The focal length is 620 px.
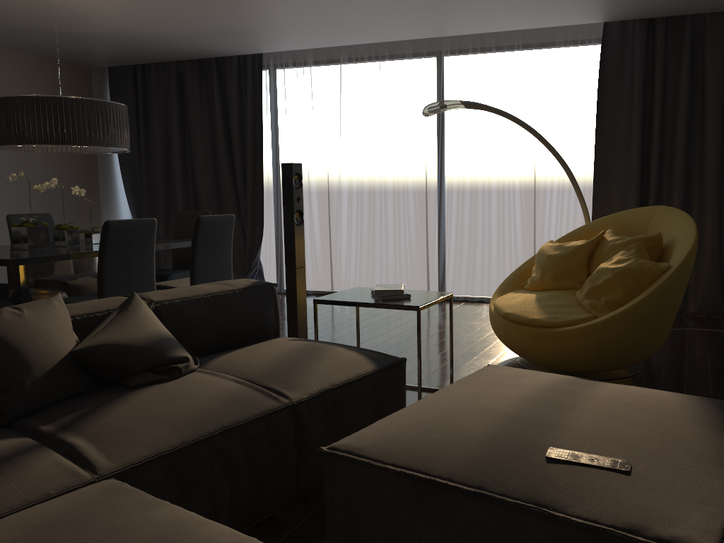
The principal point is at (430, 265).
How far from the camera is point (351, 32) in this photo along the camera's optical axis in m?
5.44

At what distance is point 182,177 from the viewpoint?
6.89 metres

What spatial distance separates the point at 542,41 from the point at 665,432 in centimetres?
483

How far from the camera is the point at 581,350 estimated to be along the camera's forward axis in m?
3.35

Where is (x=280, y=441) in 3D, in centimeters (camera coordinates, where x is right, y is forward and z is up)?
(-50, 206, -58)

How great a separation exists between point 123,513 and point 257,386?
0.86 meters

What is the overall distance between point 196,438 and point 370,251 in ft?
15.7

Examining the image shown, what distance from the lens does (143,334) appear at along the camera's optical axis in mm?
2250

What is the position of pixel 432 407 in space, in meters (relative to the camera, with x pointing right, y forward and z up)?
(0.01, 2.00, -0.46)

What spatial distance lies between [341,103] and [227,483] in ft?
16.7

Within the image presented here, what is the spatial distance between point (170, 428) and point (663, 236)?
121 inches

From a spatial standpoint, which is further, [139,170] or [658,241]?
[139,170]

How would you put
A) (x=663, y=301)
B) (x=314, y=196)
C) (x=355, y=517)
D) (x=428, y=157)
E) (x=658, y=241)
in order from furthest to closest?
1. (x=314, y=196)
2. (x=428, y=157)
3. (x=658, y=241)
4. (x=663, y=301)
5. (x=355, y=517)

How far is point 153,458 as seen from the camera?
5.58 ft

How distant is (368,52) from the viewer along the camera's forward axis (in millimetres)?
6359

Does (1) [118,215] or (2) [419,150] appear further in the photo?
(1) [118,215]

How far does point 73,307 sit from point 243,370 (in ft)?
2.31

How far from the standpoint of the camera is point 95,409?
1903mm

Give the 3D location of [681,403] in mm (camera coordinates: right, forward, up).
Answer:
(810, 2004, -445)

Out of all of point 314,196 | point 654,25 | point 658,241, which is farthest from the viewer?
point 314,196

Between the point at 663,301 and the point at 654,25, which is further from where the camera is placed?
the point at 654,25

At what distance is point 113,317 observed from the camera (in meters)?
2.32

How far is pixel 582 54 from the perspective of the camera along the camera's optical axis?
569 centimetres
